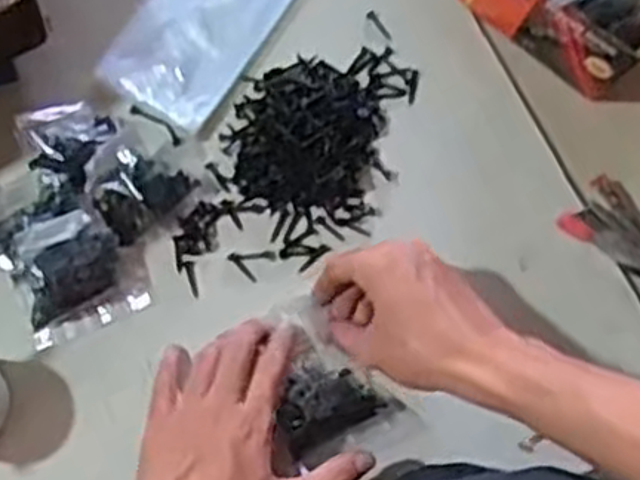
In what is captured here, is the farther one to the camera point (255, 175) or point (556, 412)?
point (255, 175)

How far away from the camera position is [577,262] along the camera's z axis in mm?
650

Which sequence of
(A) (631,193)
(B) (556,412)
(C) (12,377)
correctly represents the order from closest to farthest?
1. (B) (556,412)
2. (C) (12,377)
3. (A) (631,193)

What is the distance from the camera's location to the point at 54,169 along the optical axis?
603mm

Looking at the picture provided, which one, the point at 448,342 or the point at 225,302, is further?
the point at 225,302

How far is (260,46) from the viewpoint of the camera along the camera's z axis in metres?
0.656

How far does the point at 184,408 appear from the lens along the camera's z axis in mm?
553

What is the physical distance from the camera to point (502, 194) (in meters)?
0.660

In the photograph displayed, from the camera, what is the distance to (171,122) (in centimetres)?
63.2

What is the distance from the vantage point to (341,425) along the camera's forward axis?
0.602m

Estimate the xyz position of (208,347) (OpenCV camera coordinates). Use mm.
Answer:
(-68, 65, 598)

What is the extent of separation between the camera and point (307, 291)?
0.628 meters

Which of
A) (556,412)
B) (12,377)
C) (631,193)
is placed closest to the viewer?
(556,412)

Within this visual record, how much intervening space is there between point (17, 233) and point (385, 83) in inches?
10.27

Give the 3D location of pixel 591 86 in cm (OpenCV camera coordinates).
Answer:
(18.2, -10.3, 67.0)

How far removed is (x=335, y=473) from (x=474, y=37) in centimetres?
31.1

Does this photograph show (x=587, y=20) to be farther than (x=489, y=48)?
No

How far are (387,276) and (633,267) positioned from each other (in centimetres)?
19.9

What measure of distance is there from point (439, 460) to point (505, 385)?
0.142 meters

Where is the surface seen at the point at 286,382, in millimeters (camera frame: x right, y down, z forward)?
(-21, 88, 608)

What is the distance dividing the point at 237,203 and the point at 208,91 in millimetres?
77

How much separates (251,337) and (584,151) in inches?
10.15

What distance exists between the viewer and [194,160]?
63.7 centimetres
